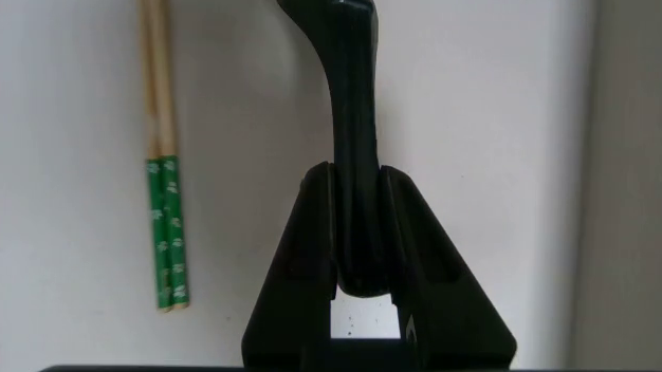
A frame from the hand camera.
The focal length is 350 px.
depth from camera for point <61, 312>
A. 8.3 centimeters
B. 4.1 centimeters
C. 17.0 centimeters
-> C
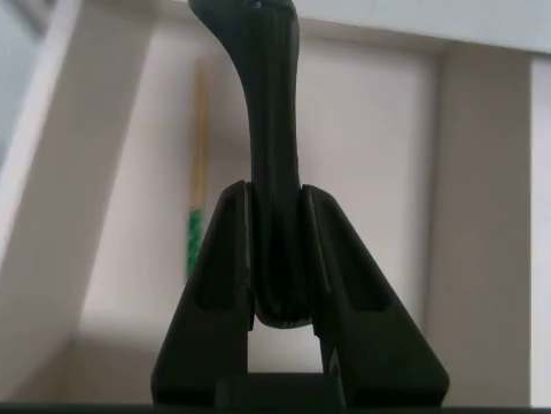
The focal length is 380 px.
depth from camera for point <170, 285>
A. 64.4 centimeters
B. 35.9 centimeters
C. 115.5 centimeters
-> B
